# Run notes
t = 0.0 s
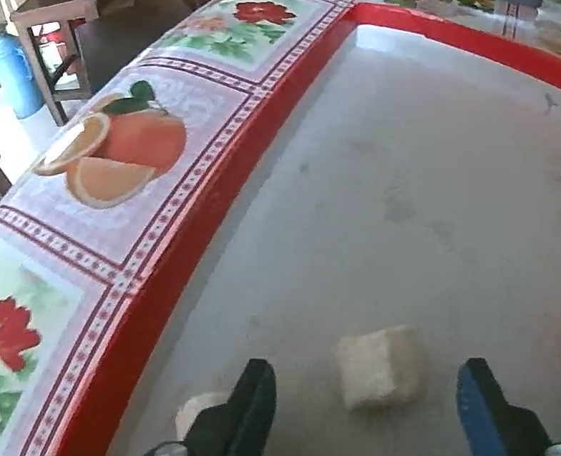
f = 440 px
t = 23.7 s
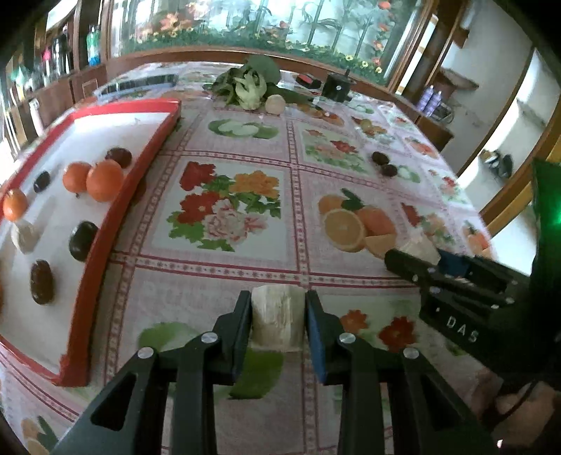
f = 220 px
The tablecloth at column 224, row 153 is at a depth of 0.201 m.
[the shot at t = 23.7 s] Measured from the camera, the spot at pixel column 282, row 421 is 0.092 m away.
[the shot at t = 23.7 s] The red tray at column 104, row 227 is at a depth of 0.101 m.
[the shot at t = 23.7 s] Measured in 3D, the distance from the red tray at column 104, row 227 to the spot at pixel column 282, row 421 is 0.157 m.
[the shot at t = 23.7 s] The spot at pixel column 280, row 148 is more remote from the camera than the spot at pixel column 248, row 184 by 0.042 m.
